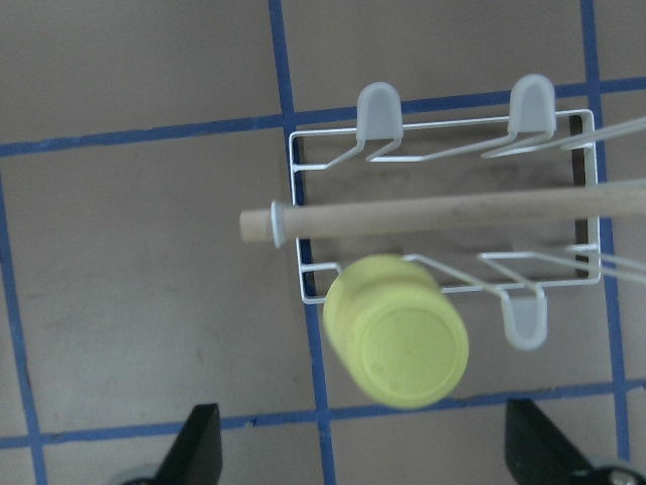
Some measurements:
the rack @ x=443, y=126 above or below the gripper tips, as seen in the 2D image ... above
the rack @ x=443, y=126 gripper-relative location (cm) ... right by 8; up by 12; forward by 22
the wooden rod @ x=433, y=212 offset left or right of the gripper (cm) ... right by 3
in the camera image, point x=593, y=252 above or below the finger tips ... above
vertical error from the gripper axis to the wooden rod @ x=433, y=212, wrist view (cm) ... up by 7
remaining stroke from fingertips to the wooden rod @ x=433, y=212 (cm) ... 4
